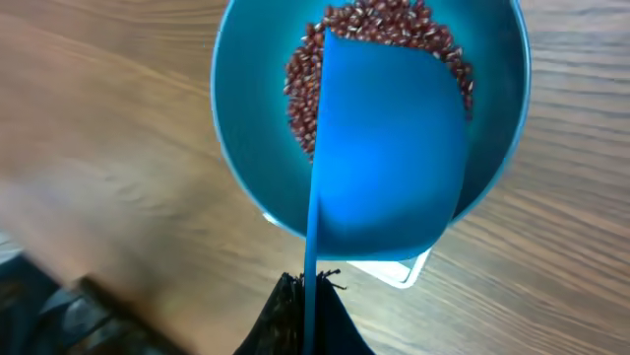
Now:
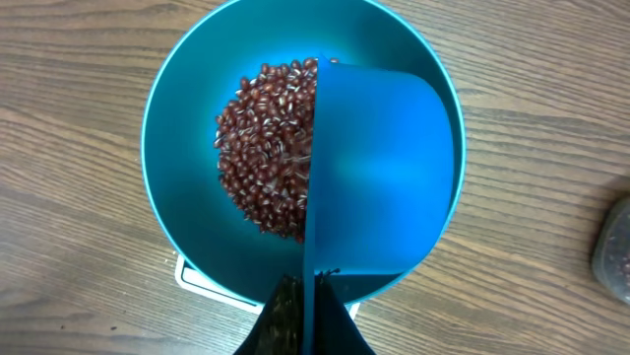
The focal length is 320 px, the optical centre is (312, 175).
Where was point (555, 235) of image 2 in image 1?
out of view
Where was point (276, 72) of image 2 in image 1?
[338, 14]
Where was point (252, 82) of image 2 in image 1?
[316, 27]
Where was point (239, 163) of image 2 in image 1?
[305, 108]
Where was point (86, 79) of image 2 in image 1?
[197, 38]
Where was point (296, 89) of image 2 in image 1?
[358, 30]
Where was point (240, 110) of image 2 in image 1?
[305, 57]
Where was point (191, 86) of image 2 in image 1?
[256, 36]
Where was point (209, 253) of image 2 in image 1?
[268, 189]
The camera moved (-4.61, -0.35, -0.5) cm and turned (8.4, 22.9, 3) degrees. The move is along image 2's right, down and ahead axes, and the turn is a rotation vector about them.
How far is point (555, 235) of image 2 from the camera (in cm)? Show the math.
In image 1: out of view, so can't triangulate
Depth by eye ≈ 25.9 cm
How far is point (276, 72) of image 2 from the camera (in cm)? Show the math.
In image 1: (338, 14)
Lens distortion: small
Corrected for the turn = (338, 14) rotated by (-8.4, -22.9, -3) degrees = (201, 65)
Disparity in x = 201 - 276 = -75 px
Pixels from centre = 201 - 312 = -111 px
Depth = (focal length × move right - pixels from centre × move ahead) / disparity = (320 × (-4.61) - (-111) × (-0.5)) / (-75) = (-1475.2 - 55.5) / (-75) = -1530.7 / (-75) = 20.4 cm
